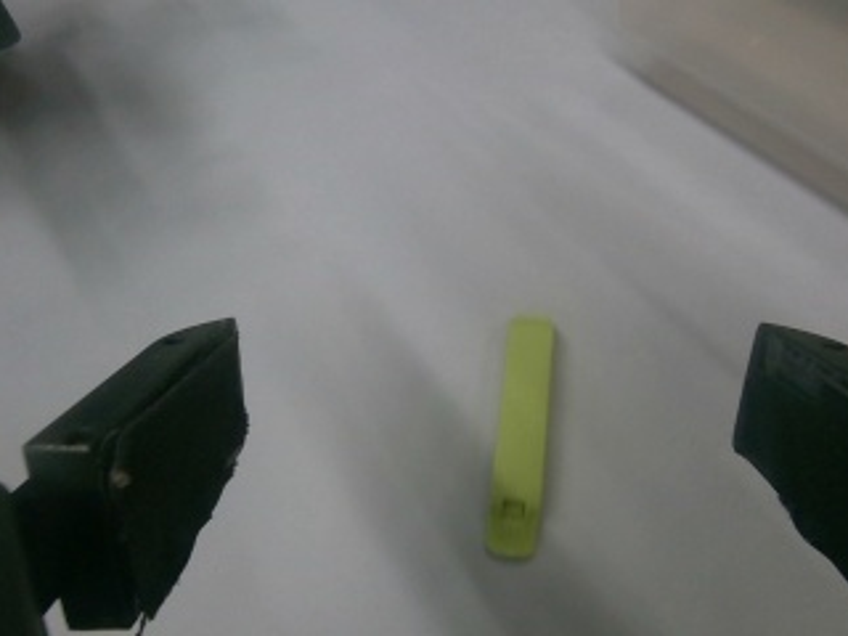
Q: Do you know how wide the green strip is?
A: 1.4 cm
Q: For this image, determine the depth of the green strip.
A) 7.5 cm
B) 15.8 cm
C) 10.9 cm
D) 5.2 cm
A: B) 15.8 cm
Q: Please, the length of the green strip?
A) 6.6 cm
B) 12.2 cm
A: A) 6.6 cm
